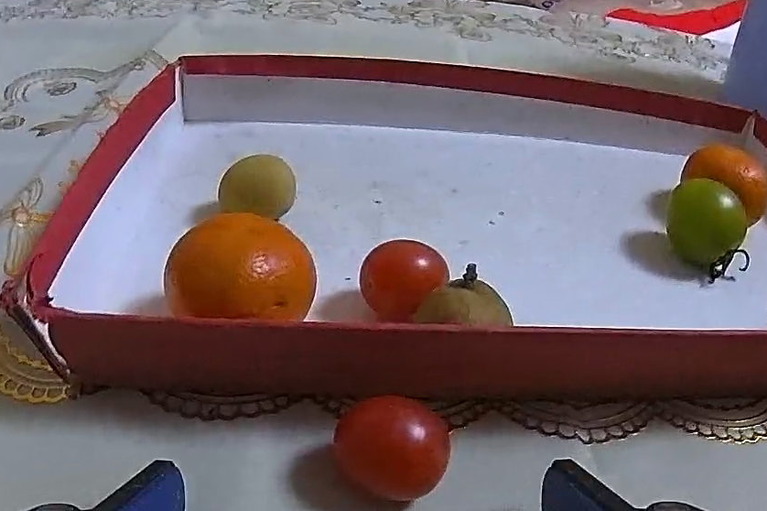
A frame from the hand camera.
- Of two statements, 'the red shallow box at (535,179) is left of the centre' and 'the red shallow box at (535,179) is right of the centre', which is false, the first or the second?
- the first
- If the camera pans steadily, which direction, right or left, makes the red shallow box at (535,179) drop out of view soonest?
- left
